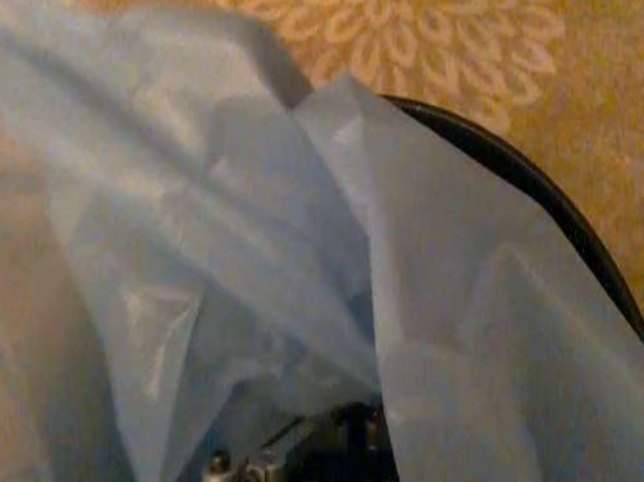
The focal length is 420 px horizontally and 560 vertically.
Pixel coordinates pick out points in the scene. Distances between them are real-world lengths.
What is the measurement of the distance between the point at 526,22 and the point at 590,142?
141mm

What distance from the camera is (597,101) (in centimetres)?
49.4

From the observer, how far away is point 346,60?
0.52 metres

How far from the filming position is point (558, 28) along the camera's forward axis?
1.717 ft

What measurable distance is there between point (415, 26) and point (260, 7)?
7.84 inches

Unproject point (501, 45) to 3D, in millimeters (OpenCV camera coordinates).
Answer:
(222, -181, 518)

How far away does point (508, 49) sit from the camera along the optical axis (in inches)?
20.32

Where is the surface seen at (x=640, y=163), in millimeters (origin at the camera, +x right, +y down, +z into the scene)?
(363, -66, 470)

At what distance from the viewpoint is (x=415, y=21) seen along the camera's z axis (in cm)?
53.2

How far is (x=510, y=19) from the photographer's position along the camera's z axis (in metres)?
0.53

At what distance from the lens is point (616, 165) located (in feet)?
1.54

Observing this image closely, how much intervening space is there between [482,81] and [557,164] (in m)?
0.11

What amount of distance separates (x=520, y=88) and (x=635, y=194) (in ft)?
0.51

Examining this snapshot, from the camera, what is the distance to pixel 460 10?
1.754 feet

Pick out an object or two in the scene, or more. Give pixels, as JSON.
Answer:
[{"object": "film", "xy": [231, 284]}]
